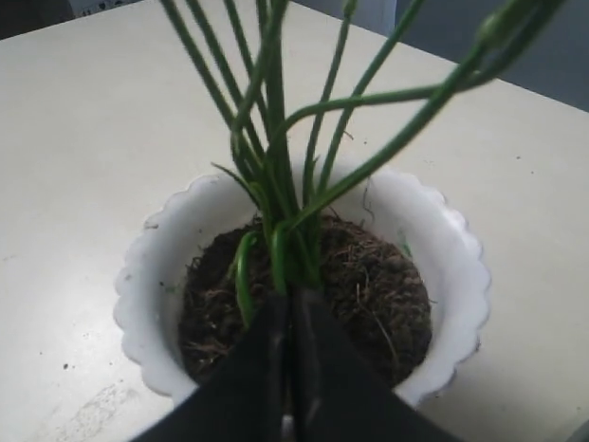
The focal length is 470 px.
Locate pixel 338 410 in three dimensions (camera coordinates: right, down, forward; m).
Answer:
(0.006, 0.027, 0.069)

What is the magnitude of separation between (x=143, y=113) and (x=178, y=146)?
63 mm

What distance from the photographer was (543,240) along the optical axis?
0.898 feet

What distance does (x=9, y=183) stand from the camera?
0.334 m

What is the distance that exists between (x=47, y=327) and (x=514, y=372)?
0.227 meters

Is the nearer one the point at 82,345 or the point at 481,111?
the point at 82,345

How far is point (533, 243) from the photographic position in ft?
0.893

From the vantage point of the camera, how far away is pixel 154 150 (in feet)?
1.168

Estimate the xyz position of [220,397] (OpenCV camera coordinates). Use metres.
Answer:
(-0.011, 0.027, 0.073)

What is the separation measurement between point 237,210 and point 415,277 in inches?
2.94

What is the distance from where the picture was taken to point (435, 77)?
425 mm

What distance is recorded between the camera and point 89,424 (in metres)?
0.206

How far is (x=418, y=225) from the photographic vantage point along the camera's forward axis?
0.589ft

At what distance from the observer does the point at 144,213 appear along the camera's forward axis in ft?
1.000

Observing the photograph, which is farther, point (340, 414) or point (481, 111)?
point (481, 111)

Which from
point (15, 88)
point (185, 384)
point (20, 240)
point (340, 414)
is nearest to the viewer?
point (340, 414)

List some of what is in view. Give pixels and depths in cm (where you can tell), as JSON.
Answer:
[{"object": "stems", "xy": [277, 137]}, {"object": "soil", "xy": [371, 280], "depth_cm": 18.6}]

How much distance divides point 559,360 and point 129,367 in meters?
0.199
